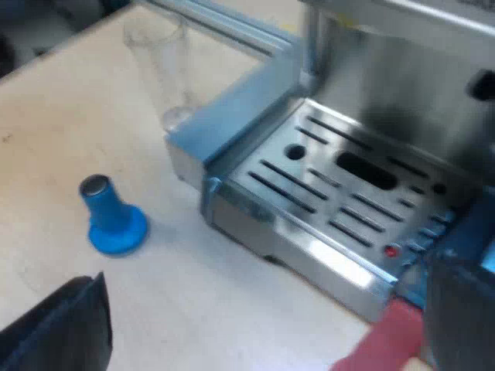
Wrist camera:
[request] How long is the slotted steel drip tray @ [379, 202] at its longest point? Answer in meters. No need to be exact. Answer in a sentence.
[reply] Lengthwise, the slotted steel drip tray @ [379, 202] comes in at around 0.16 m.
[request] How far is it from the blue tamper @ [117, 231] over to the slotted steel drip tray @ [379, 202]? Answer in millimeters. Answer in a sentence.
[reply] The real-world distance between the blue tamper @ [117, 231] and the slotted steel drip tray @ [379, 202] is approximately 209 mm.
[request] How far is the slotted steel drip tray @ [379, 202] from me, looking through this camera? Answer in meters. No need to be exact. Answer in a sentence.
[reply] The distance between the lens and the slotted steel drip tray @ [379, 202] is 0.35 m.
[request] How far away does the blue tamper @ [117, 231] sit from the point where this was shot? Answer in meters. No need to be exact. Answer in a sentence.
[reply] The range from the camera to the blue tamper @ [117, 231] is 0.39 m.
